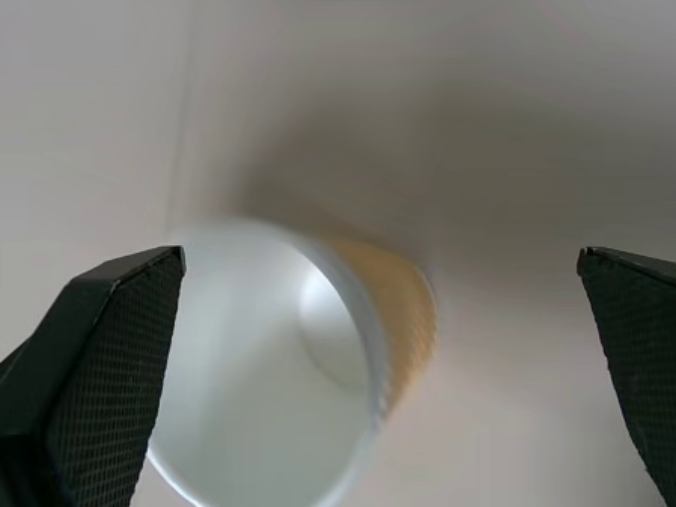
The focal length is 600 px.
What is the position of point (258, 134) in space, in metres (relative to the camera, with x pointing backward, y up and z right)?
(-0.236, 0.048, -0.032)

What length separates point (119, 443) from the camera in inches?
2.92

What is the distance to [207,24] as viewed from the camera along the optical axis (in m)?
0.241

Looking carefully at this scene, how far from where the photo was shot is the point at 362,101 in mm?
215

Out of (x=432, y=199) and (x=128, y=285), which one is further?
(x=432, y=199)

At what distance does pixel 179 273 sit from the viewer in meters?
0.103

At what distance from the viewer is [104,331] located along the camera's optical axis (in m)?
0.069

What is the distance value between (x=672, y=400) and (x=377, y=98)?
0.156m

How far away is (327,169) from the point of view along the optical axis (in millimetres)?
224

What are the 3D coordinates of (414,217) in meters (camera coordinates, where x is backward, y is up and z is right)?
(-0.213, 0.013, 0.027)

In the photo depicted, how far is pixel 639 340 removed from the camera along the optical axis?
0.088 m

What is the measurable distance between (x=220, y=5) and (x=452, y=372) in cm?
16.9

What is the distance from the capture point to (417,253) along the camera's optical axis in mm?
213

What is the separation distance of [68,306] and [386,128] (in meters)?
0.159

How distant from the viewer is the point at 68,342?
65mm

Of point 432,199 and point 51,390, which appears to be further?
point 432,199

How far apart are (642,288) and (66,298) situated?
3.06 inches

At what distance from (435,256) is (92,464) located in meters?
0.158

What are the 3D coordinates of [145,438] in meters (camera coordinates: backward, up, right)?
(-0.085, -0.026, -0.027)
